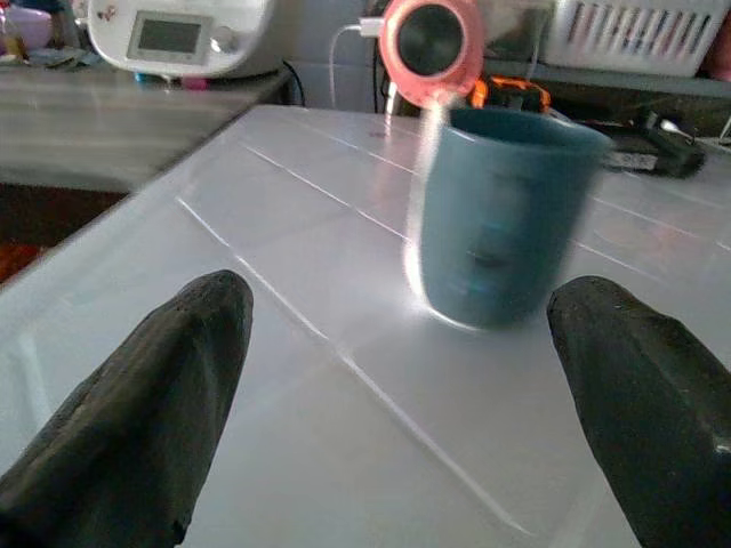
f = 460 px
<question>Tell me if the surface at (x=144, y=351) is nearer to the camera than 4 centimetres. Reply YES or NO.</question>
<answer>NO.</answer>
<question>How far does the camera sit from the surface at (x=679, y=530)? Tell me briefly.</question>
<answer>Looks like 6.2 centimetres.</answer>
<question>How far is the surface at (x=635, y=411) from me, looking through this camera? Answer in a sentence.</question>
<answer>That's 7.0 centimetres.</answer>
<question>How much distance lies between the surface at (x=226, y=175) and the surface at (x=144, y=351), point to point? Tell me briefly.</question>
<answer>Around 34.9 centimetres.</answer>
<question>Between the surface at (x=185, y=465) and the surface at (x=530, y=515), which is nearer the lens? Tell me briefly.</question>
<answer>The surface at (x=185, y=465), I think.</answer>
